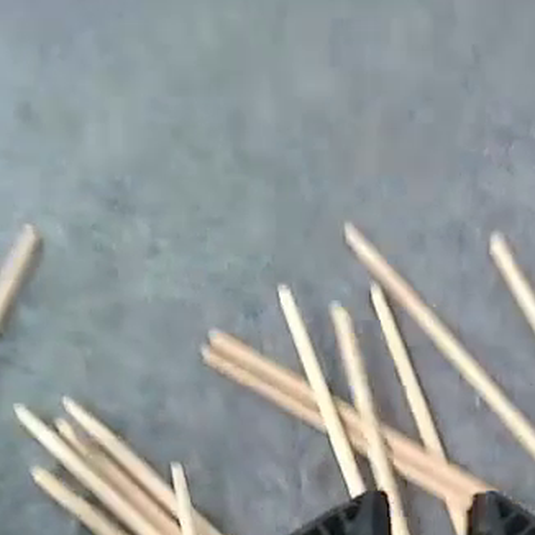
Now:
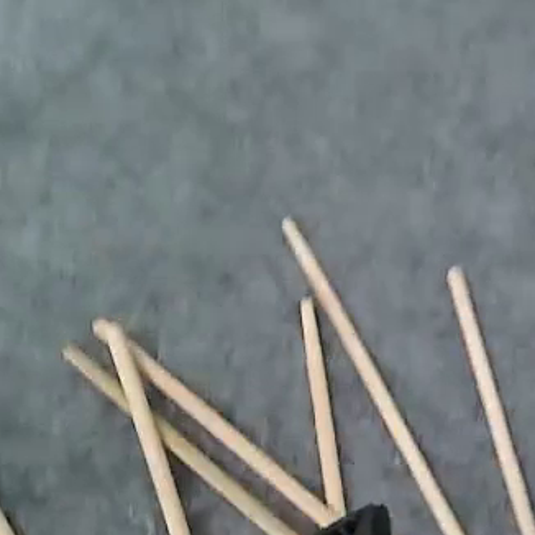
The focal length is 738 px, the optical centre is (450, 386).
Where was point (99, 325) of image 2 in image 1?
[214, 336]
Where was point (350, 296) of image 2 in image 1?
[411, 276]
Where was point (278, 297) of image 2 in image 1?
[349, 288]
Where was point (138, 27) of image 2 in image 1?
[202, 110]
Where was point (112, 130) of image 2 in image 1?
[196, 190]
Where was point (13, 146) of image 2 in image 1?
[122, 217]
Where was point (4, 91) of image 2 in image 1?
[107, 178]
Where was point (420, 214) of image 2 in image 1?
[457, 201]
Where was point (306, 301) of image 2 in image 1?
[373, 286]
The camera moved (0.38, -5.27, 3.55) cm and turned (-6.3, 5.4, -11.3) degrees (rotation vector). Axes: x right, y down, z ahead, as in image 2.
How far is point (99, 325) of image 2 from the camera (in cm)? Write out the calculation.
In image 1: (214, 336)
Lens distortion: small
With the camera's turn undone = (214, 336) rotated by (6.3, -5.4, 11.3) degrees = (154, 196)
Disparity in y = 196 − 325 = -129 px
Pixels from centre = 196 − 386 = -190 px
Depth = (focal length × move down − pixels from centre × move ahead) / disparity = (738 × (-5.27) − (-190) × 3.55) / (-129) = (-3889.26 − (-674.5)) / (-129) = -3214.76 / (-129) = 24.9 cm
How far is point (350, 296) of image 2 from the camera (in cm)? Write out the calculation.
In image 1: (411, 276)
Lens distortion: small
With the camera's turn undone = (411, 276) rotated by (6.3, -5.4, 11.3) degrees = (371, 178)
Disparity in y = 178 − 296 = -118 px
Pixels from centre = 178 − 386 = -208 px
Depth = (focal length × move down − pixels from centre × move ahead) / disparity = (738 × (-5.27) − (-208) × 3.55) / (-118) = (-3889.26 − (-738.4)) / (-118) = -3150.86 / (-118) = 26.7 cm
